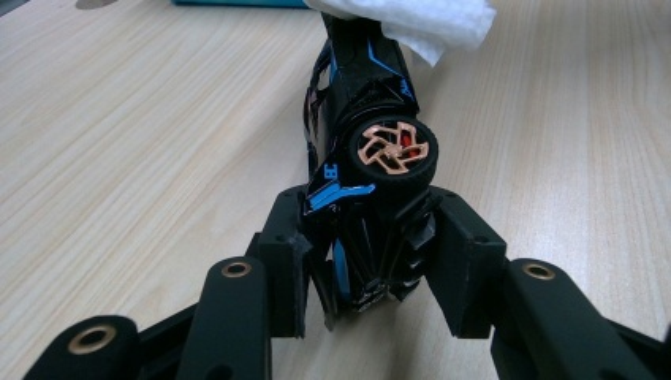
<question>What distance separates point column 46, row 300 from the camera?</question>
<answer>Approximately 5.6 inches.</answer>
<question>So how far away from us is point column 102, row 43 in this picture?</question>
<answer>Its depth is about 10.7 inches.</answer>
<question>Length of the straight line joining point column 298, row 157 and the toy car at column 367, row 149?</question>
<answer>The distance is about 4.0 inches.</answer>
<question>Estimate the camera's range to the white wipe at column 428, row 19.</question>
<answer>Estimated at 4.1 inches.</answer>
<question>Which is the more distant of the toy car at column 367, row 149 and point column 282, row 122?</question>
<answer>Point column 282, row 122, it's more distant.</answer>
